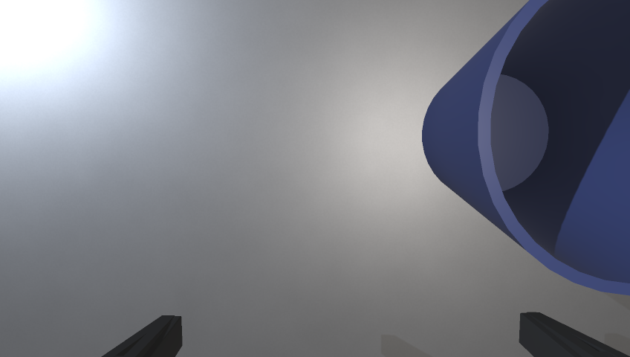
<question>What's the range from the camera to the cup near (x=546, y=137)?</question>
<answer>17.8 centimetres</answer>
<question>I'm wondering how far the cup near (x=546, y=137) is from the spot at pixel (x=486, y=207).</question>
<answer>9.5 centimetres</answer>
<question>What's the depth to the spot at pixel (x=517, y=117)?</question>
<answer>17.6 centimetres</answer>
